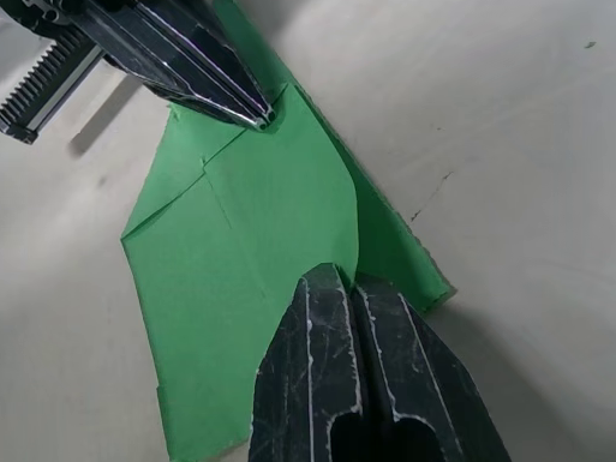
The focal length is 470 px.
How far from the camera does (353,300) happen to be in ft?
0.278

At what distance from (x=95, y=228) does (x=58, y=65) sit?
5.9 cm

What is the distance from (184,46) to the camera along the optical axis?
0.133 m

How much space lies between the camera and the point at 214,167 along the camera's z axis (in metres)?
0.139

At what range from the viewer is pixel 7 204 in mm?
184

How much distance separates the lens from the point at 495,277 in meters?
0.093

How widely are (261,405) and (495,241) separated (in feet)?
0.191

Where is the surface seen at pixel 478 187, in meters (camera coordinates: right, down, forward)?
(0.037, -0.009, 0.101)

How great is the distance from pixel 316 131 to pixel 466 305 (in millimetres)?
59

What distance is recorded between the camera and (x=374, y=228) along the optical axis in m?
0.107

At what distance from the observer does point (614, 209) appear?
8.7cm

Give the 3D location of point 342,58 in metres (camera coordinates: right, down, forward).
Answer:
(0.010, -0.048, 0.129)

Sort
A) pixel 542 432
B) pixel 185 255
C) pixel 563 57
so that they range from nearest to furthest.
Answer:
pixel 542 432 < pixel 563 57 < pixel 185 255

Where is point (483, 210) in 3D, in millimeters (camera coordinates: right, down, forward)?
(37, -4, 99)

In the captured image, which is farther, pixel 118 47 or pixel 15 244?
pixel 15 244

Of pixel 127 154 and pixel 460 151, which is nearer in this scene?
pixel 460 151

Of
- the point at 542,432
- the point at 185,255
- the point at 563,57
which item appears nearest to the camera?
the point at 542,432

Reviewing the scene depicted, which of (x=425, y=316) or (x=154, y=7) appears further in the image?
(x=154, y=7)

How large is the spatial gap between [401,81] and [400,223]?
0.039m

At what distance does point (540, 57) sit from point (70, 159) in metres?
0.162

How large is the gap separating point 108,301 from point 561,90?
13.2 centimetres

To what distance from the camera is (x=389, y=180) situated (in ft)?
0.360

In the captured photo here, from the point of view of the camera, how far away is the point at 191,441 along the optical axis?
0.109 metres
